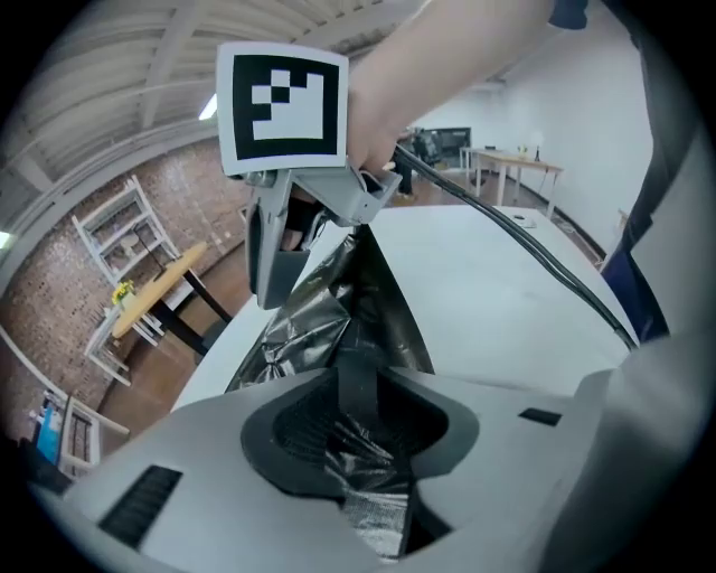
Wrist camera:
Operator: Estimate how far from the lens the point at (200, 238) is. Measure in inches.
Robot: approximately 95.8in
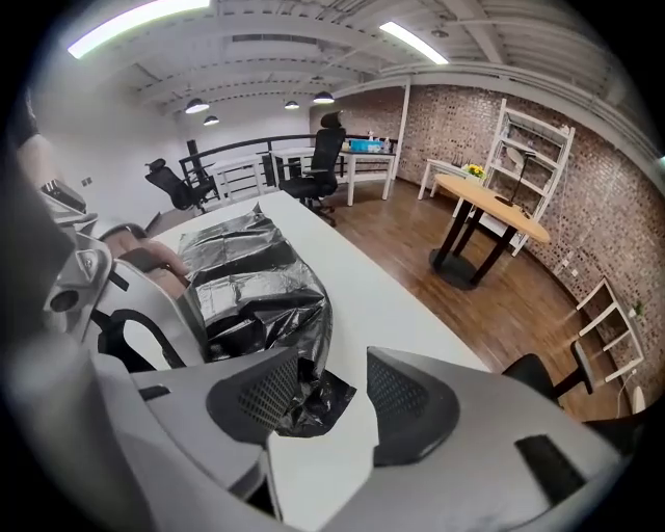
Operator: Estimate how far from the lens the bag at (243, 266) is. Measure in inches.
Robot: approximately 9.1in
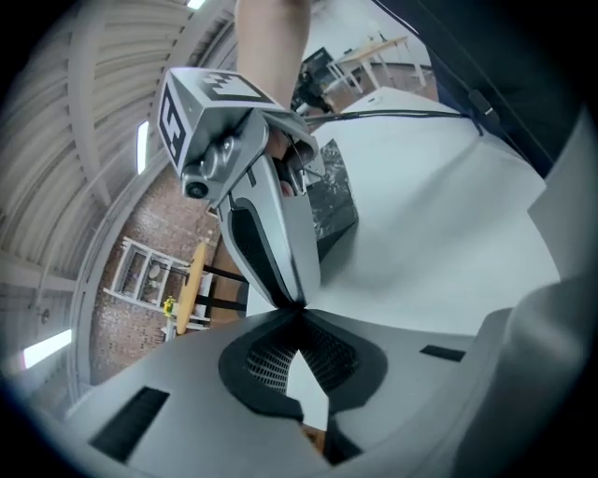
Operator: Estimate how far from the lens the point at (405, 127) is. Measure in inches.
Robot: approximately 8.8in
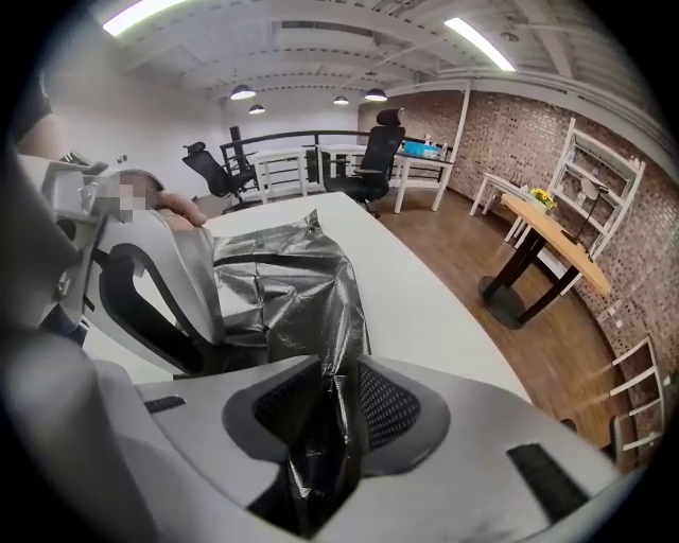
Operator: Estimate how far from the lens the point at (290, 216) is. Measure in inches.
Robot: approximately 11.6in
